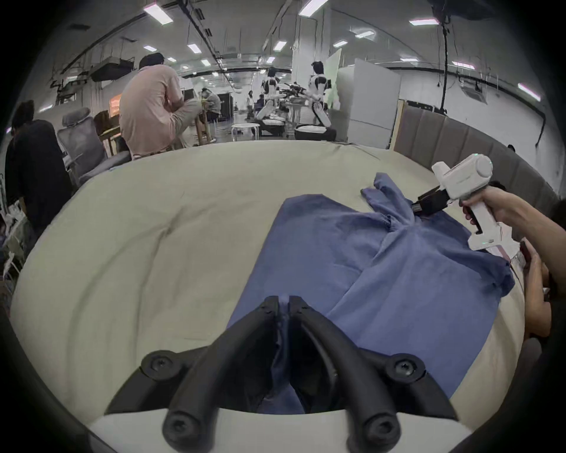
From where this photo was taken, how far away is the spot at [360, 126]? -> 250 cm
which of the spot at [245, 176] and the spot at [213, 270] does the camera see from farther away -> the spot at [245, 176]
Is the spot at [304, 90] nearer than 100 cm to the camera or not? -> no
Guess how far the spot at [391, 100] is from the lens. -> 209 cm
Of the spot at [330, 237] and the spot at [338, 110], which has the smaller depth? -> the spot at [330, 237]
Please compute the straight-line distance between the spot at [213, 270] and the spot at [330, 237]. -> 16 cm
